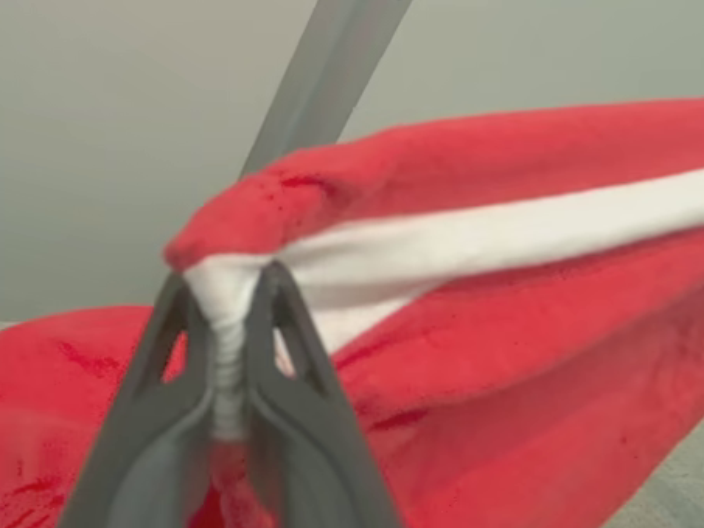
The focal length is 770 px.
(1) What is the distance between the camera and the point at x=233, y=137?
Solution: Approximately 23.4 inches.
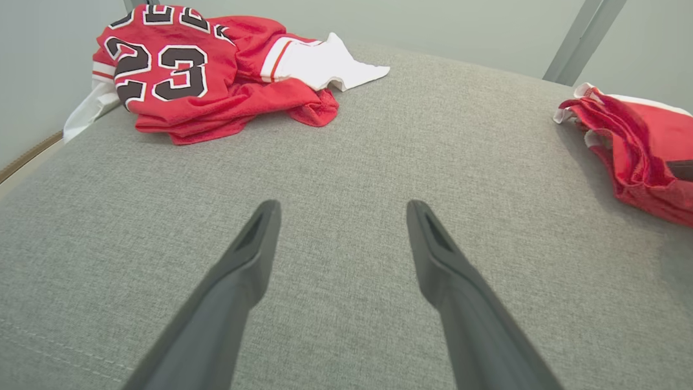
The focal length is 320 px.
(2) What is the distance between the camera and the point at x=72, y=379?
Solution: Approximately 6.4 inches.
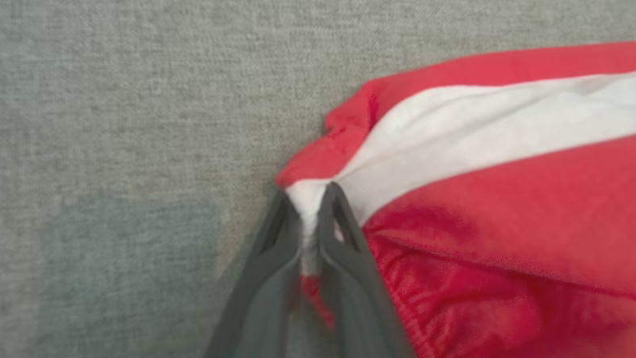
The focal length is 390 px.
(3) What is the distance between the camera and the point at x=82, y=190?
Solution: Approximately 3.4 inches.
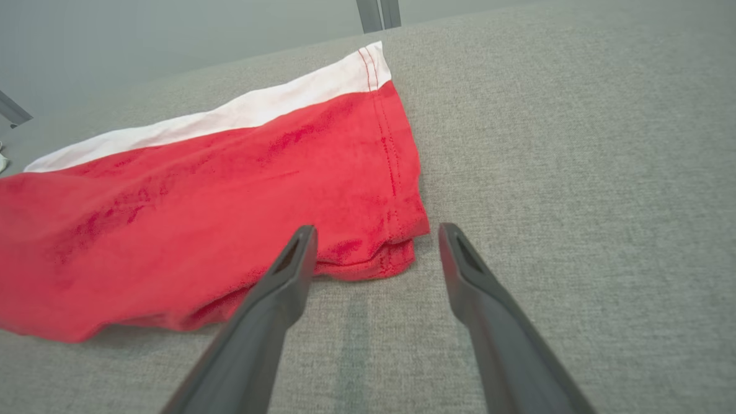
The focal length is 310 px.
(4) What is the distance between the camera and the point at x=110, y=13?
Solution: Approximately 23.2 inches.
